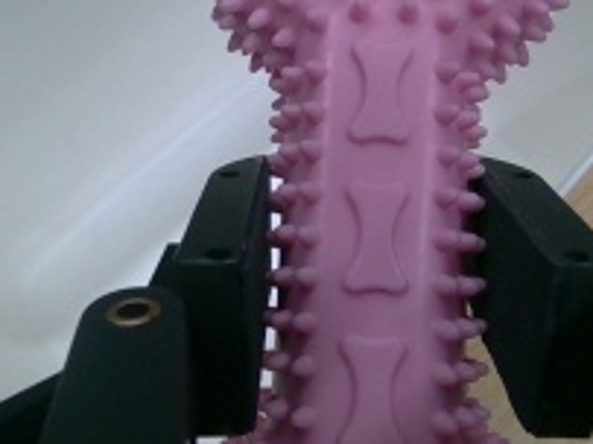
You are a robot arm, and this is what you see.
[request] Tell me the distance from the viewpoint to the pink spiky bone-shaped toy located at (384, 185). (Unit: mm) Return JSON.
[reply] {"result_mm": 79}
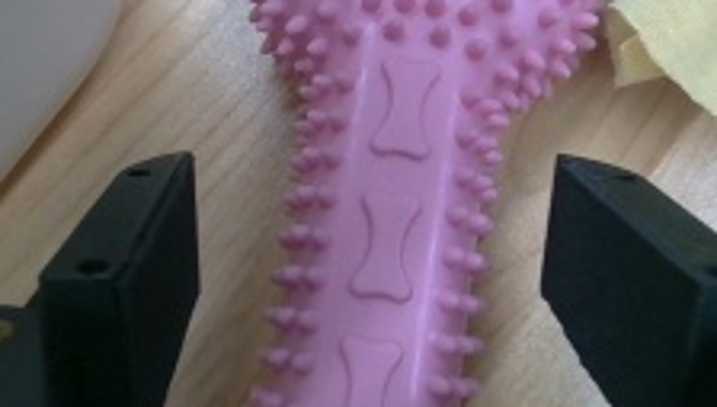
[request] Tell me the distance from the viewpoint to the bone toy located at (382, 264). (Unit: mm) Return JSON.
[reply] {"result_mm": 83}
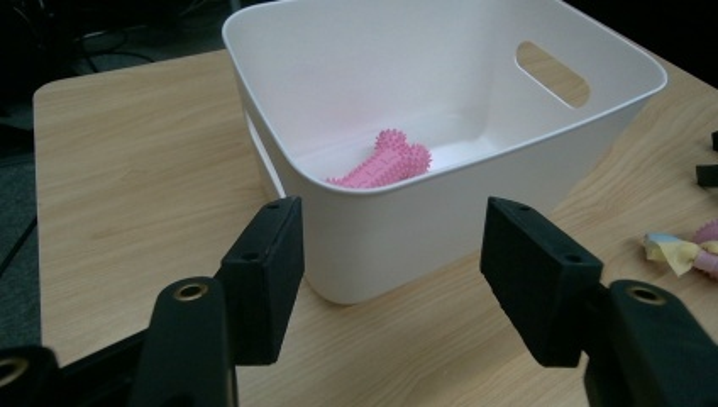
[request] Tell me the distance from the viewpoint to the white bin located at (424, 211). (Unit: mm) Return JSON.
[reply] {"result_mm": 193}
